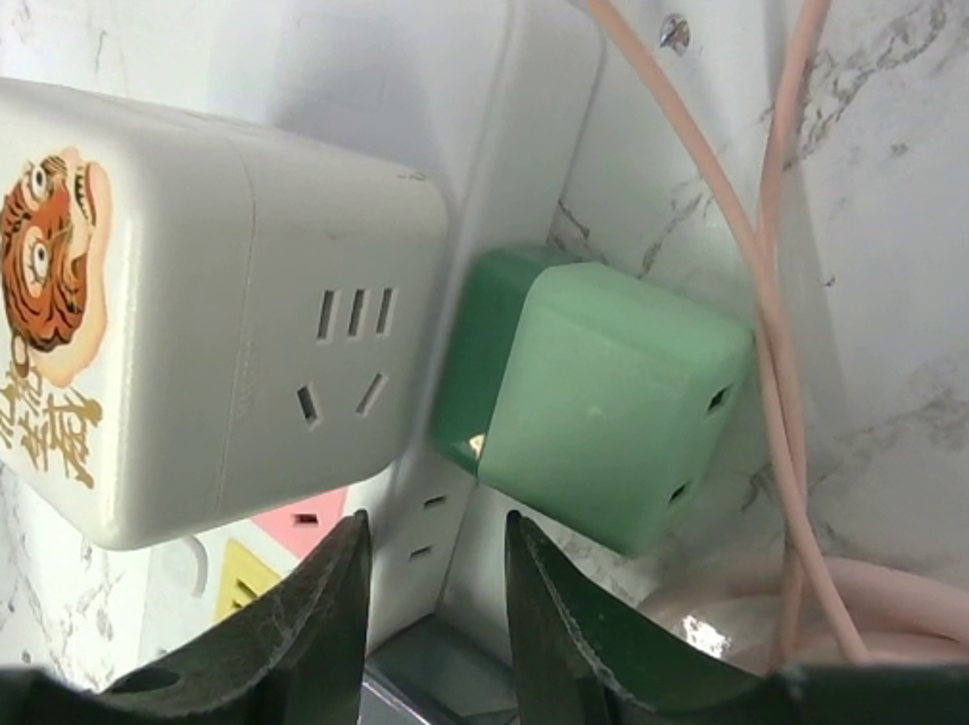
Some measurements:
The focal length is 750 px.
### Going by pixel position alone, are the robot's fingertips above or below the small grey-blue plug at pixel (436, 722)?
above

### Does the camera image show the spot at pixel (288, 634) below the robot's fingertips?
yes

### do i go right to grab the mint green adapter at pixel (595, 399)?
yes

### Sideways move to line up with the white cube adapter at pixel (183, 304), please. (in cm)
3.0 centimeters to the left

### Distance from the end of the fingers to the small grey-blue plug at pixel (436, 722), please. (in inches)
about 1.5 inches

